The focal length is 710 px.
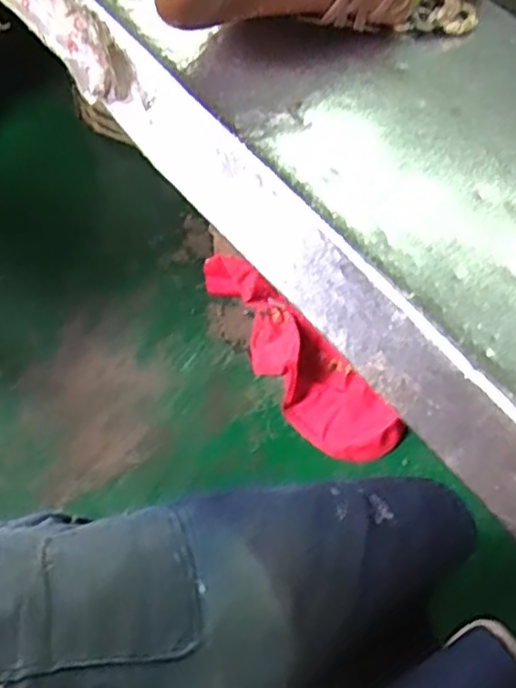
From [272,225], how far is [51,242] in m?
0.862

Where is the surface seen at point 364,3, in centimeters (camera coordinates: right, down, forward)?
(6.4, -20.3, 40.3)

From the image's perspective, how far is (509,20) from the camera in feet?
1.483

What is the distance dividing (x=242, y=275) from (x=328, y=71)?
0.644 metres

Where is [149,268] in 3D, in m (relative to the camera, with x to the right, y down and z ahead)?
(-0.175, -0.122, 1.134)

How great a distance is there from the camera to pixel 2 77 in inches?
45.36

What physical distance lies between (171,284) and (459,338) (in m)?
0.813

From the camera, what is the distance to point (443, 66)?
0.429 metres

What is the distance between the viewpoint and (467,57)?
0.433m

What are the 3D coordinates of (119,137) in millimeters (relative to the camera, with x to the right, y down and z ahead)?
(-248, -369, 1231)

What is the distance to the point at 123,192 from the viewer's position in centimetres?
118.0

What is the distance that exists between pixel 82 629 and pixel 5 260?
0.863 meters

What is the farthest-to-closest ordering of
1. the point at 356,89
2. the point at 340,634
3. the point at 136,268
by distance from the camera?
the point at 136,268 → the point at 340,634 → the point at 356,89

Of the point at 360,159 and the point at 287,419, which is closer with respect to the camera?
the point at 360,159

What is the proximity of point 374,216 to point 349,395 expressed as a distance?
0.679m

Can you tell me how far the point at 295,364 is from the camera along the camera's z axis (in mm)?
1020

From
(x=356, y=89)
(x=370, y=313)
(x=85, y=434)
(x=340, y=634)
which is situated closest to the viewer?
(x=370, y=313)

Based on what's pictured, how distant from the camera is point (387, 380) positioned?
1.179 feet

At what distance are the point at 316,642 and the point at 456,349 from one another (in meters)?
0.216

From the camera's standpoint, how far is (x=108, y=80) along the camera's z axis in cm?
43.4

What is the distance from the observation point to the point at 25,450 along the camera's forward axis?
3.280 ft

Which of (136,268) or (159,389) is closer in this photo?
(159,389)

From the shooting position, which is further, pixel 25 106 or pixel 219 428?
pixel 25 106
